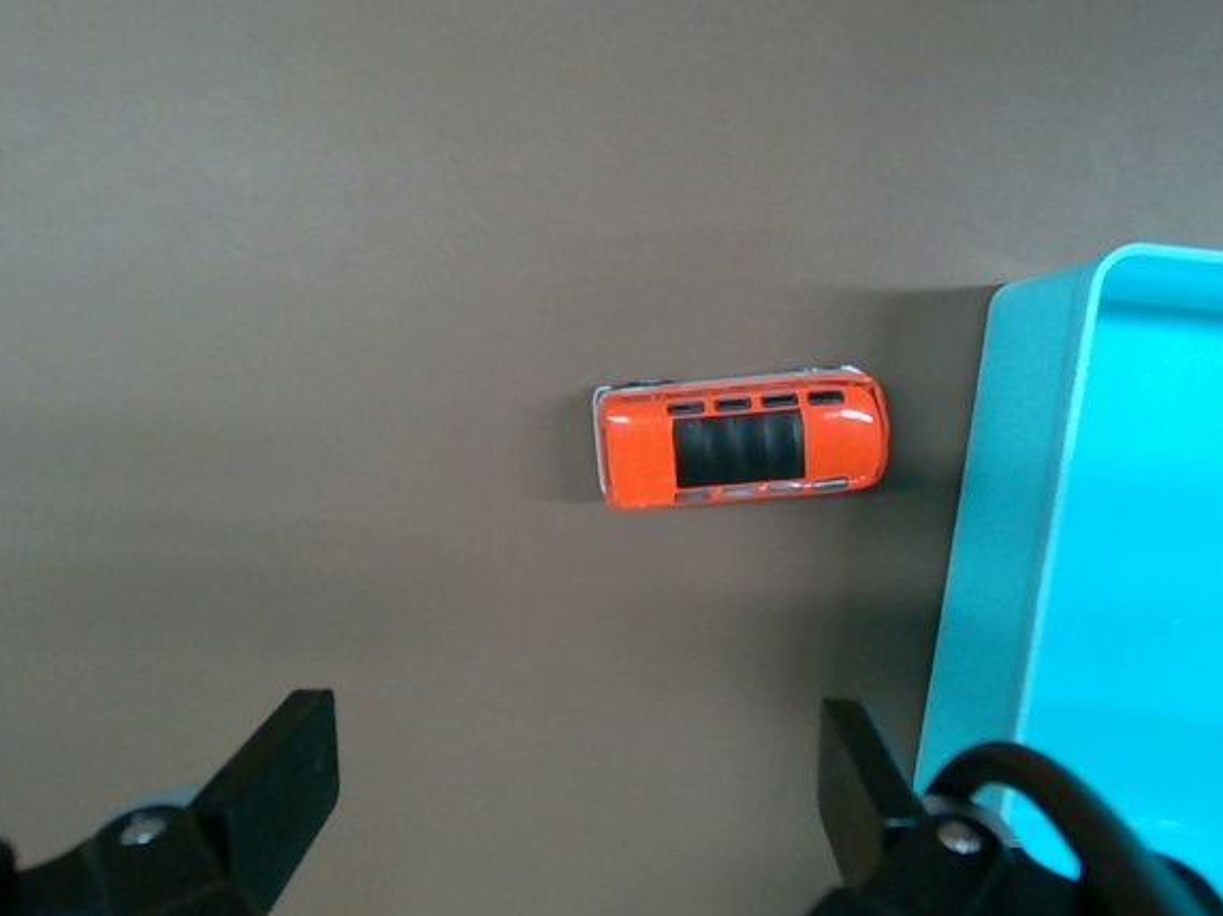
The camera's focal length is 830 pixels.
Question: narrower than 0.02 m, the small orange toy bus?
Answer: No.

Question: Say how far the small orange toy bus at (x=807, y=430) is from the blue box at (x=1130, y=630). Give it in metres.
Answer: 0.198 m.

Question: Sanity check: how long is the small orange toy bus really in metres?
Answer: 0.115 m.

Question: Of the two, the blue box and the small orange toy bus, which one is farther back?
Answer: The blue box.

